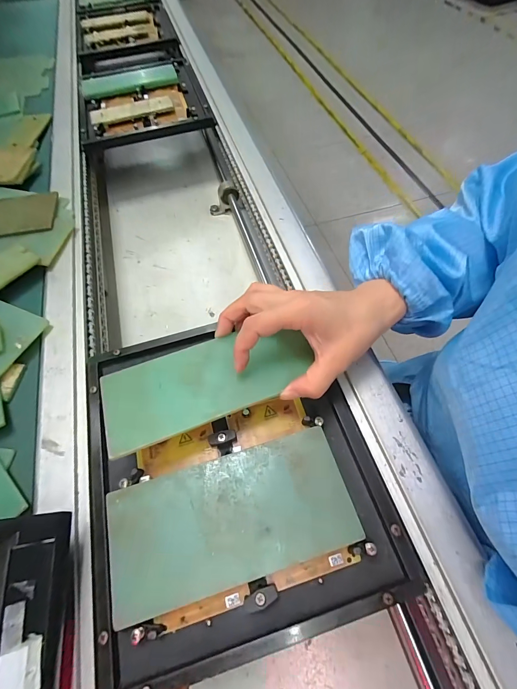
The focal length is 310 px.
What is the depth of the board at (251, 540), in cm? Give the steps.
Edge pixels: (109, 564), (342, 478)
Real size: about 19.9 cm
Size in pixels = sqrt((342 - 109)^2 + (564 - 478)^2) = 248 px
Distance = focal length * real size / size in pixels = 310 * 19.9 / 248 = 24.9 cm
